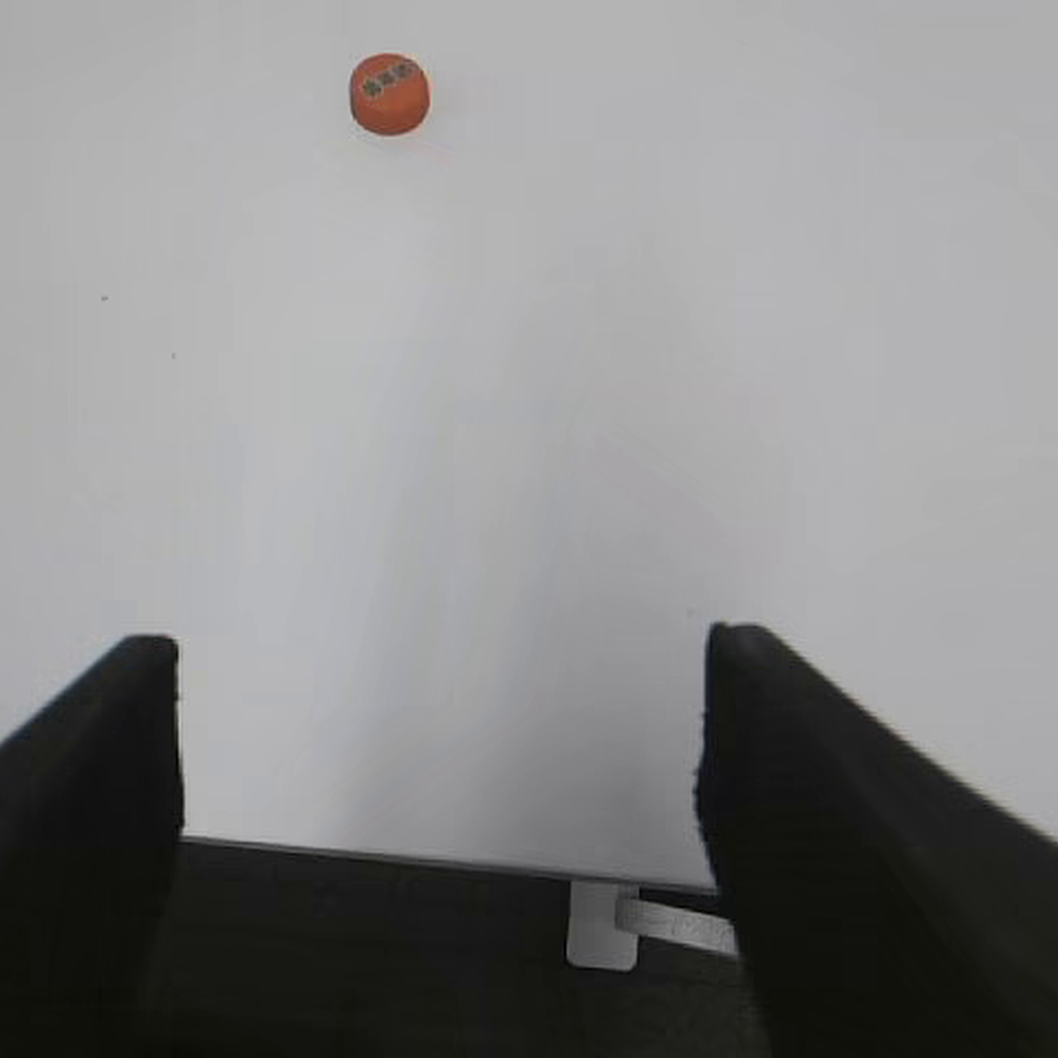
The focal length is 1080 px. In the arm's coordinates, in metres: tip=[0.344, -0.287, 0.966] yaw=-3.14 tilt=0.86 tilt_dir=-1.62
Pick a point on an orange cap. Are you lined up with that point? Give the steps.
Orange cap: at (389, 82)
Going straight down, the gripper lands at: (392, 888)
Offset right in the picture ≈ -0.006 m
Offset up in the picture ≈ 0.274 m
Picture right, in the arm's axes = (cos(yaw), sin(yaw)) = (cos(-3.14), sin(-3.14)) = (-1.000, -0.002)
Picture up, in the arm's axes = (-sin(yaw), cos(yaw)) = (0.002, -1.000)
Move = offset right × picture right + offset up × picture up = -0.006 × (-1.000, -0.002) + 0.274 × (0.002, -1.000) = (0.007, -0.274) m
Target = tip + move = (0.344, -0.287) + (0.007, -0.274) = (0.351, -0.561) m
Length of the move = √(0.007² + (-0.274)²) = 0.274 m
Lined up (within 0.02 m)? 0.274 ≥ 0.02, so no
